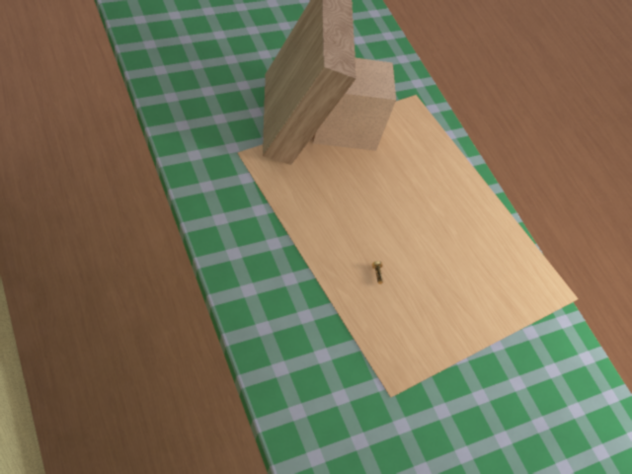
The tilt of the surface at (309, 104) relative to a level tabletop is 90°.
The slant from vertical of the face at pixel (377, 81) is 90°.
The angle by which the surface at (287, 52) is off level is 74°.
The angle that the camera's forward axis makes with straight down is 35°.
